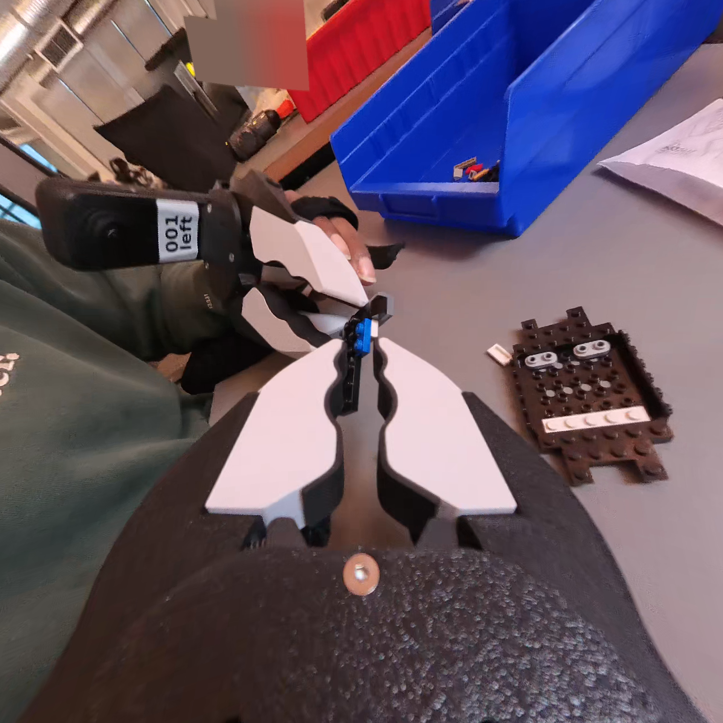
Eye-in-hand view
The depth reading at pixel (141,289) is 34.2 cm.
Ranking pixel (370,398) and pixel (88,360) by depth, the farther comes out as pixel (88,360).
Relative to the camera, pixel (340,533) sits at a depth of 17.9 cm.
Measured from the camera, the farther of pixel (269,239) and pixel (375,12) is pixel (375,12).
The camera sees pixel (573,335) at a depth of 16.6 cm.
